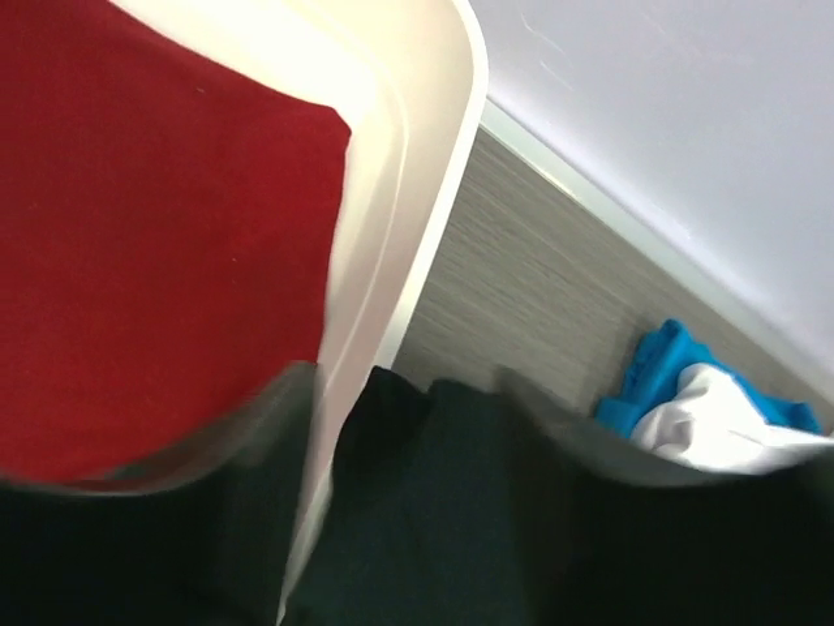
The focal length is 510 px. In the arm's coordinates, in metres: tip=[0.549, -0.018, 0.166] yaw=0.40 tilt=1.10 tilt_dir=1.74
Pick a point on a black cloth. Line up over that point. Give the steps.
Black cloth: at (545, 496)
Spot straight below the gripper: (332, 387)
Offset right in the picture ≈ 0.002 m
Offset up in the picture ≈ -0.025 m
Picture right, in the arm's axes = (cos(yaw), sin(yaw)) = (cos(0.40), sin(0.40)) = (0.921, 0.389)
Picture up, in the arm's axes = (-sin(yaw), cos(yaw)) = (-0.389, 0.921)
Move = offset right × picture right + offset up × picture up = 0.002 × (0.921, 0.389) + (-0.025) × (-0.389, 0.921) = (0.012, -0.022) m
Target = tip + move = (0.549, -0.018) + (0.012, -0.022) = (0.561, -0.040) m
Length of the move = √(0.012² + (-0.022)²) = 0.025 m
Lined up before moving (within 0.02 m)? 0.025 ≥ 0.02, so no
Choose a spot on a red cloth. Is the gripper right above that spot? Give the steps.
Red cloth: at (172, 188)
Spot straight below the gripper: (332, 387)
Offset right in the picture ≈ -0.070 m
Offset up in the picture ≈ 0.091 m
Picture right, in the arm's axes = (cos(yaw), sin(yaw)) = (cos(0.40), sin(0.40)) = (0.921, 0.389)
Picture up, in the arm's axes = (-sin(yaw), cos(yaw)) = (-0.389, 0.921)
Move = offset right × picture right + offset up × picture up = -0.070 × (0.921, 0.389) + 0.091 × (-0.389, 0.921) = (-0.100, 0.057) m
Target = tip + move = (0.549, -0.018) + (-0.100, 0.057) = (0.449, 0.039) m
Length of the move = √((-0.100)² + 0.057²) = 0.115 m
Lined up (within 0.02 m)? 0.115 ≥ 0.02, so no
